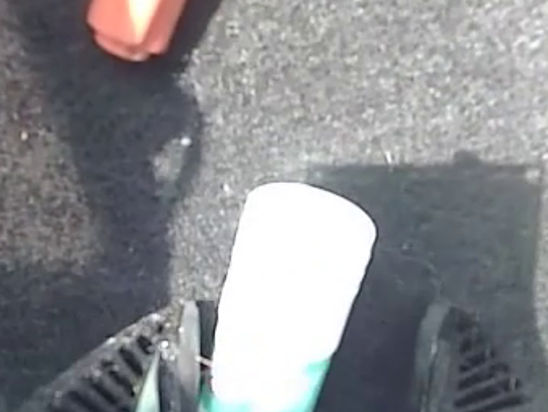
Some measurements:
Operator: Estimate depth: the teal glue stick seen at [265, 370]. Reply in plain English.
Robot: Depth: 4.5 inches.
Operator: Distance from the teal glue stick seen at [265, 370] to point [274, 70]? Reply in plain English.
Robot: Looks like 1.9 inches.
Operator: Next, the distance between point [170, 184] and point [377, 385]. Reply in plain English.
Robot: Approximately 2.2 inches.
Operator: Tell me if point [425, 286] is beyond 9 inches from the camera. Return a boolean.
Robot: false
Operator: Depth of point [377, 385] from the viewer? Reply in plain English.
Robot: The camera is 5.4 inches from point [377, 385].
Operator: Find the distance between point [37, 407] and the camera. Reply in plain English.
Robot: Close to 4.0 inches.
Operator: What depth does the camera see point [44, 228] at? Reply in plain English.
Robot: It's 4.9 inches away.
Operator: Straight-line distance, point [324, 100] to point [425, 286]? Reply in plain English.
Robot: I'd say 1.5 inches.
